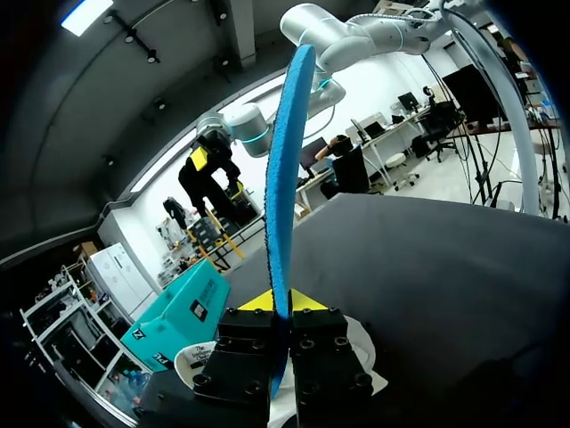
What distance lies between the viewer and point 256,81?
253.0 centimetres

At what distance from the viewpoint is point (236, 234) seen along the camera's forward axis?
8.930 ft

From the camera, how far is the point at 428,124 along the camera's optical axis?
80.76 inches

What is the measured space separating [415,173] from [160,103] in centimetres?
429.3

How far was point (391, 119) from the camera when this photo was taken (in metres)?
3.154

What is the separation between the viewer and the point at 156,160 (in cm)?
257.2

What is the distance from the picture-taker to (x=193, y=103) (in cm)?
251.2

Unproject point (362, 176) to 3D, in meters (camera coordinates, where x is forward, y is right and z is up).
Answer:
(2.286, 1.047, 0.563)

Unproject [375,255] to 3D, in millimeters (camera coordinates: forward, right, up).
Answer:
(356, 192, -77)

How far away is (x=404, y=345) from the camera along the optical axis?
0.153m

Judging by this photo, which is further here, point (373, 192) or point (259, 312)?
point (373, 192)

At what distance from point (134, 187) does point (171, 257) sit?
149.9cm

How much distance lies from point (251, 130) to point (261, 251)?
0.611m

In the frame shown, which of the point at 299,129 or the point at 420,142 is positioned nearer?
the point at 299,129

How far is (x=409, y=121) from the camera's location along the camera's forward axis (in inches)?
105.13

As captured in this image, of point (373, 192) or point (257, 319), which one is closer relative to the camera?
point (257, 319)

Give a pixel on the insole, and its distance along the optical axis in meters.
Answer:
(285, 160), 0.071 meters

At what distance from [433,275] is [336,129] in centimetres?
348.4
